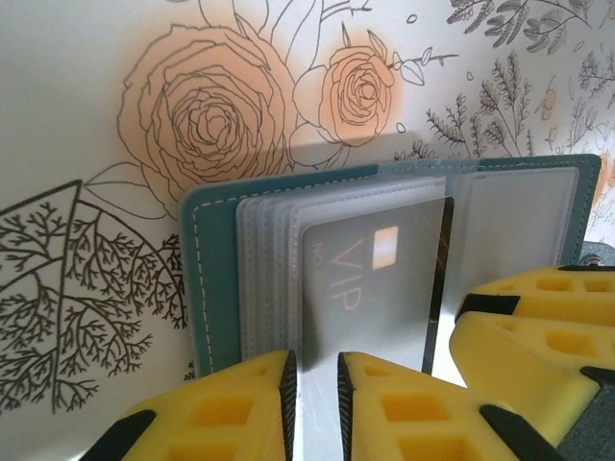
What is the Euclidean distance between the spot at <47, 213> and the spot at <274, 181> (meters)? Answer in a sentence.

From the spot at <47, 213> to the spot at <274, 181> it is 0.045 meters.

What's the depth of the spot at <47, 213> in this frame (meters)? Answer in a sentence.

Looking through the camera, the spot at <47, 213> is about 0.066 meters away.

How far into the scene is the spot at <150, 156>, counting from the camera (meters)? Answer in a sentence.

The depth of the spot at <150, 156> is 0.073 meters.

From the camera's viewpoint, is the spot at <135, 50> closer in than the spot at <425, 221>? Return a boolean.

true

